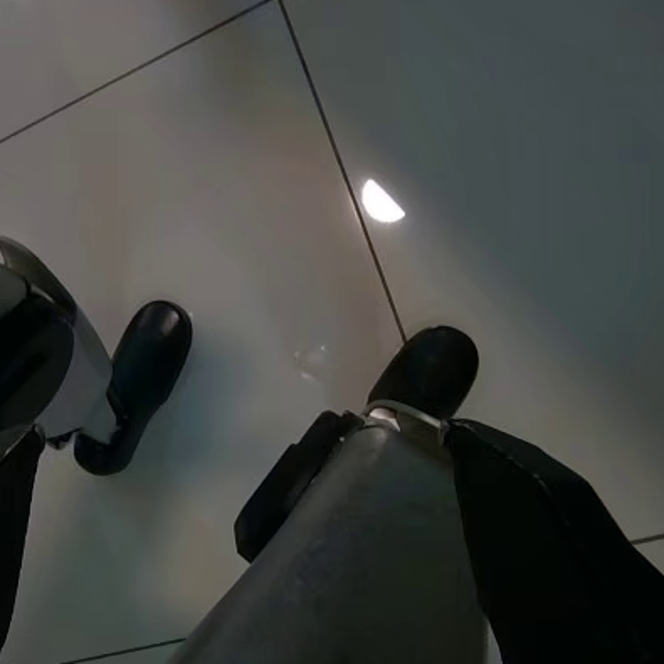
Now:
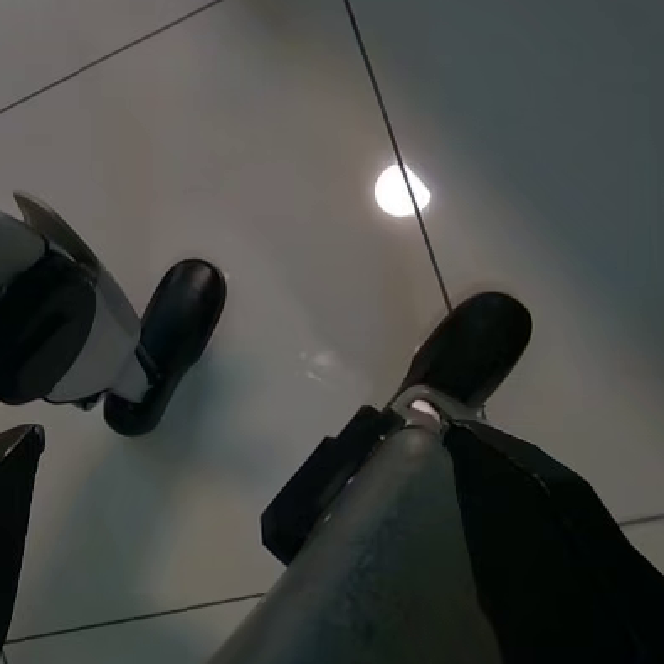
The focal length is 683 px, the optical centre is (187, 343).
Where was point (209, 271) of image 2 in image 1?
[175, 313]
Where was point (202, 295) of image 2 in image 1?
[168, 337]
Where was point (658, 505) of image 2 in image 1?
hidden
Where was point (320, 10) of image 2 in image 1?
[271, 60]
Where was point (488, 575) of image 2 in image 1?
on the gripper
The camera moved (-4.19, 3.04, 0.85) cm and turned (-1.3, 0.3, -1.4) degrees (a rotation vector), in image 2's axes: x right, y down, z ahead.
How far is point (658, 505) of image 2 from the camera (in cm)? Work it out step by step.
Same point in image 1: hidden, so can't triangulate
Depth by eye ≈ 57.1 cm
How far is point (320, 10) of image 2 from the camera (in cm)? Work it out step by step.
Same point in image 1: (271, 60)
Lens distortion: small
Corrected for the turn = (271, 60) rotated by (1.3, -0.3, 1.4) degrees = (275, 44)
Parallax in x = 275 - 320 = -45 px
Pixels from centre = 275 - 187 = 88 px
Depth = (focal length · move right - pixels from centre · move ahead) / parallax = (683 · (-4.19) - 88 · 0.85) / (-45) = (-2861.77 - 74.8) / (-45) = -2936.57 / (-45) = 65.3 cm
